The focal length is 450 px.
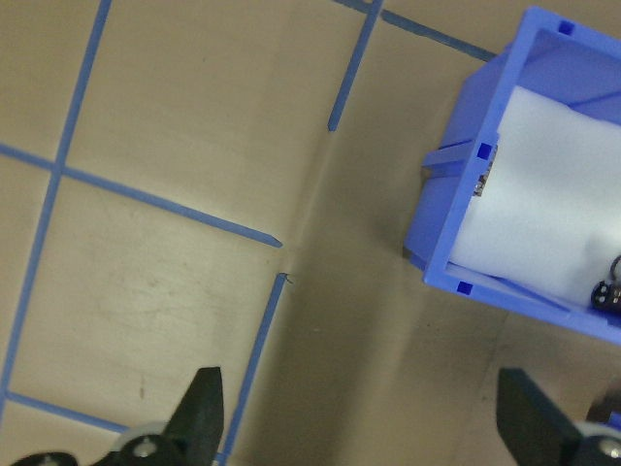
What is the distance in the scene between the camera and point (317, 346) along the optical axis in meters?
0.457

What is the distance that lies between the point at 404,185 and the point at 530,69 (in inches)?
5.73

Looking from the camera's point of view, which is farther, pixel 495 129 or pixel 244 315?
pixel 244 315

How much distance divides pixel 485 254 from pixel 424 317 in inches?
3.43

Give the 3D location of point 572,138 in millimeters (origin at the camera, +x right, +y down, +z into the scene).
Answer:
(248, -91, 431)

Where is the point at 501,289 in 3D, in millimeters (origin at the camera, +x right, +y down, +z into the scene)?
(139, 42, 336)

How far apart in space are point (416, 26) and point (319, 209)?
0.641 ft

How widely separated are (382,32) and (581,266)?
0.983ft

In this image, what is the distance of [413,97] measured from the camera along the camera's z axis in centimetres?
43.2

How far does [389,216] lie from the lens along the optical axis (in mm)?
444

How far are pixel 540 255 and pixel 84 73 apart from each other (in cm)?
47.3

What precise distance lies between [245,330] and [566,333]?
32.8 centimetres

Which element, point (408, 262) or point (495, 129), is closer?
point (495, 129)

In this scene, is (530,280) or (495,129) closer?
(495,129)

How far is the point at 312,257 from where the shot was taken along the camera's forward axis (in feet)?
1.467

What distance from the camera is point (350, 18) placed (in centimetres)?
42.3

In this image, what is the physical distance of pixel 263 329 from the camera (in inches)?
17.88

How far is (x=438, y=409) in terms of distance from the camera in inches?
18.35

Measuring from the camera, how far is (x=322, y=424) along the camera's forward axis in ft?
1.529

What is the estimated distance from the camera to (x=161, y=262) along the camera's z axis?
0.445 metres

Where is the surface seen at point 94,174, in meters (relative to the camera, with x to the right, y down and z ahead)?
(-0.213, -0.057, 0.435)
